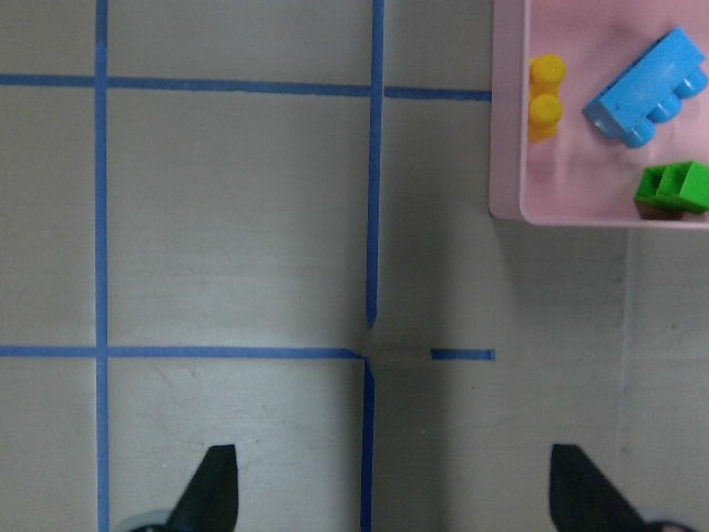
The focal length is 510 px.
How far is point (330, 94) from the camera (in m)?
0.454
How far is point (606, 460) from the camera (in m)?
0.488
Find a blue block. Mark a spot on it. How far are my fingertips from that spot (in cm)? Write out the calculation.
Where the fingertips would meet: pixel (397, 452), depth ≈ 16.0 cm
Blue block: pixel (644, 99), depth ≈ 42.9 cm
Forward = object depth - fingertip depth = 42.9 - 16.0 = 26.9 cm
Right of the fingertips ≈ 22.8 cm
Down from the fingertips ≈ -19.9 cm
Straight-line distance = sqrt(forward^2 + right^2 + down^2) = sqrt(26.9^2 + 22.8^2 + (-19.9)^2) = 40.5 cm
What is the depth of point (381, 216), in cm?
46.3
